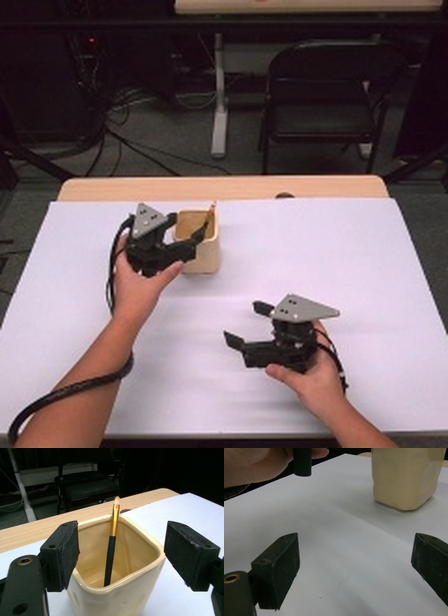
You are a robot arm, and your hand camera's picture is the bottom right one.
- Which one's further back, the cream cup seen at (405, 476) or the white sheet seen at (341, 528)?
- The white sheet.
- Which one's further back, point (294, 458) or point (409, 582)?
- Point (294, 458).
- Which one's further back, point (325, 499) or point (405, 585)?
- Point (325, 499).
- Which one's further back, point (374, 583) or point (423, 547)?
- Point (374, 583).
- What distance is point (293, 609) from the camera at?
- 0.15 m.
